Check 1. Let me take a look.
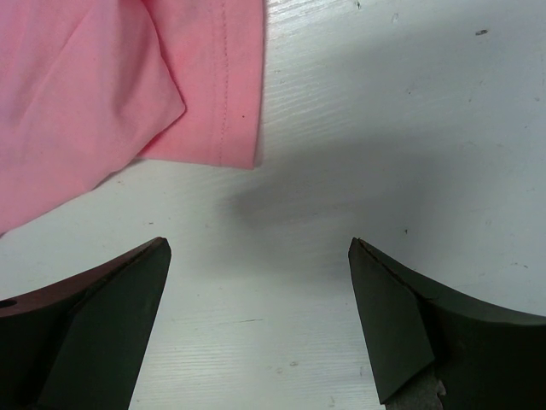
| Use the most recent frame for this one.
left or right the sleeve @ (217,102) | left |
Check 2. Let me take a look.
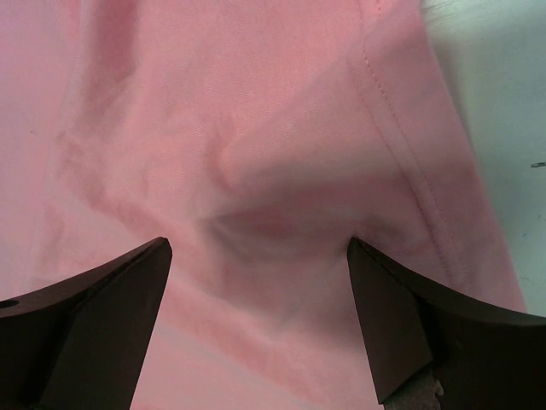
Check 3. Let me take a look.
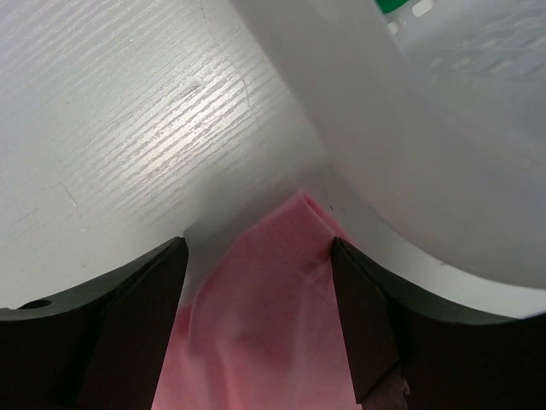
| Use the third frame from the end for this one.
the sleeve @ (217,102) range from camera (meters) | 0.164 |
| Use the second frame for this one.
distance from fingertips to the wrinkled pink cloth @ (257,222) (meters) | 0.013 |
